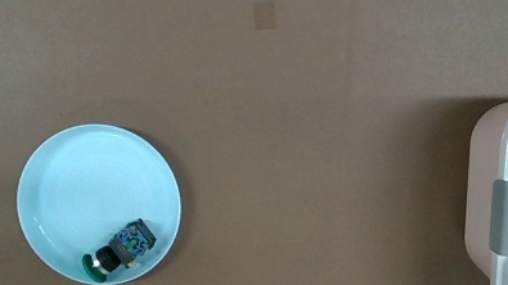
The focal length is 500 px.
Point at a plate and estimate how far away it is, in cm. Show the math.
Location: (94, 179)
Edges: (17, 205), (180, 205)
Span in pixels = 180 - 17 = 163 px
Real span: about 18.5 cm
Distance = focal length * real span / span in pixels = 500 * 18.5 / 163 = 56.7 cm
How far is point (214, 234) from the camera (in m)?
0.582
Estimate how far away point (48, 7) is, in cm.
54.9
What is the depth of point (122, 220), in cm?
57.7
